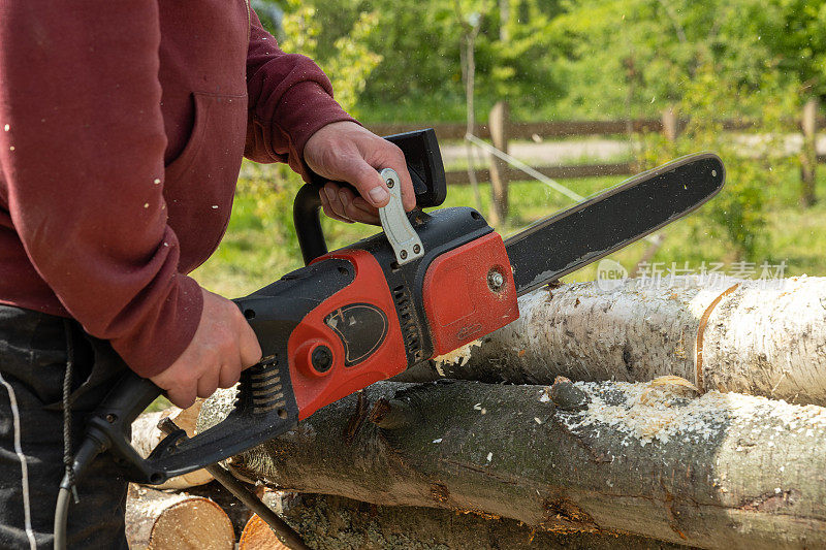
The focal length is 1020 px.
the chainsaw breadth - 23.8 cm
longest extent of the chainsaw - 82.4 cm
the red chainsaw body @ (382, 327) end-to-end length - 27.9 cm
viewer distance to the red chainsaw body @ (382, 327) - 116.5 cm
